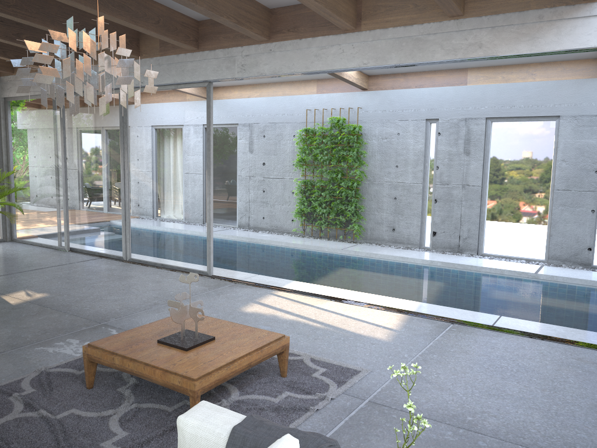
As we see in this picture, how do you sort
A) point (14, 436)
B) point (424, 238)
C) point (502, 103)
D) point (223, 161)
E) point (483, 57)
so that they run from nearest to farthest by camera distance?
point (14, 436), point (483, 57), point (502, 103), point (424, 238), point (223, 161)

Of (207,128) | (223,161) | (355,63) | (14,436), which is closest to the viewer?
(14,436)

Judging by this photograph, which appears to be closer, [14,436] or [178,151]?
[14,436]

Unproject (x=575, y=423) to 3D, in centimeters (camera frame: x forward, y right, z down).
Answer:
(343, 184, 133)

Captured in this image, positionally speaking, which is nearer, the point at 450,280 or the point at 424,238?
the point at 450,280

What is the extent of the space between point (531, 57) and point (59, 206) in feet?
27.7

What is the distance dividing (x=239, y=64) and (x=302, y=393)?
14.6ft

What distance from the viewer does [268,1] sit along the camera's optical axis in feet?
19.9

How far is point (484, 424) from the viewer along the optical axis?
11.2 ft

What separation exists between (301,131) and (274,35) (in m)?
4.62

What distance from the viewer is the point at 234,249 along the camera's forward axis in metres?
10.0

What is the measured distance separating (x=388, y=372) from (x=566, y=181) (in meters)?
6.03

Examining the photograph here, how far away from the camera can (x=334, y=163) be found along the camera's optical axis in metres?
10.6

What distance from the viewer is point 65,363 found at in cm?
423

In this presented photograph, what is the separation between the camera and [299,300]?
20.6 feet

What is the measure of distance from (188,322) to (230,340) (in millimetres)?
572

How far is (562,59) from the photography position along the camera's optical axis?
8441 mm

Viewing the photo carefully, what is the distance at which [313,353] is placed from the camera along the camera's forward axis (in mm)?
4587

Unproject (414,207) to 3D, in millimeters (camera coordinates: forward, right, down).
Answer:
(10020, 2243, -322)

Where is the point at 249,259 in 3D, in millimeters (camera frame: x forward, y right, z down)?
(9032, -850, 626)

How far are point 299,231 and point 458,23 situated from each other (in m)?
6.91

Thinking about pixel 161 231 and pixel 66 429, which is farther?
pixel 161 231

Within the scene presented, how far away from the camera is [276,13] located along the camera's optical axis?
625 centimetres
